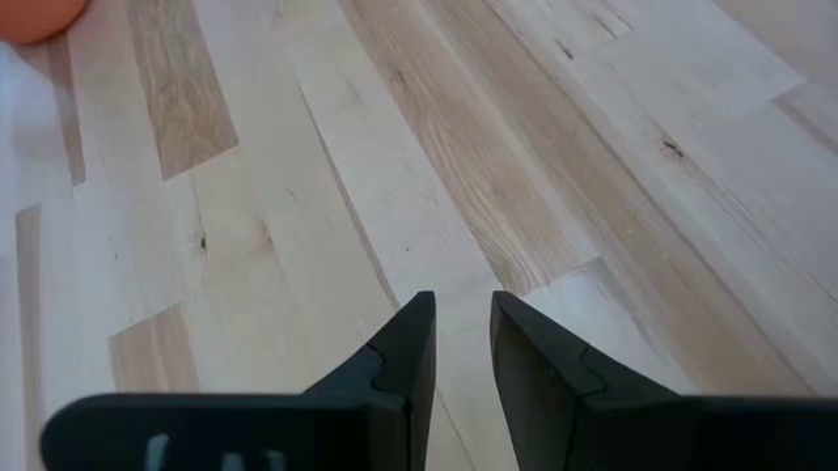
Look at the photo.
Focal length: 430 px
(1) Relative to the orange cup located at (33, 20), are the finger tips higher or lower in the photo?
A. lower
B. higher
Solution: A.
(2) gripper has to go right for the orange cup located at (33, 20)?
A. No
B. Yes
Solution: A.
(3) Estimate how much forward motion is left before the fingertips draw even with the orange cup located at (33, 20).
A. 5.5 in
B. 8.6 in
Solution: B.
